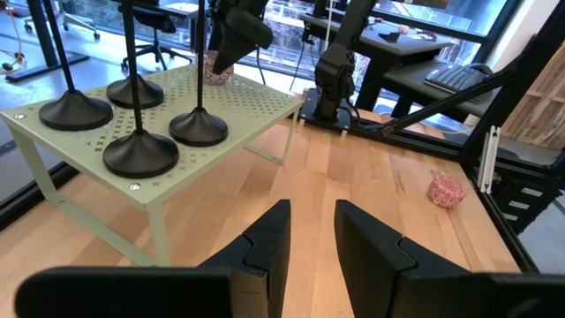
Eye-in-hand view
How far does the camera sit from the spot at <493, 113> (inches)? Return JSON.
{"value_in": 24.8}

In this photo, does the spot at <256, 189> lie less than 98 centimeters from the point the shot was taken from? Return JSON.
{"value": true}

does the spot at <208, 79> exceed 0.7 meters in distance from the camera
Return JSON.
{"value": false}

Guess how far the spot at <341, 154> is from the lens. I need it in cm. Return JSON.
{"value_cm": 64.1}

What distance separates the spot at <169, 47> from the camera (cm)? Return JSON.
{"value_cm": 313.8}

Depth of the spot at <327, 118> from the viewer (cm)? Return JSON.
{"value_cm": 72.2}

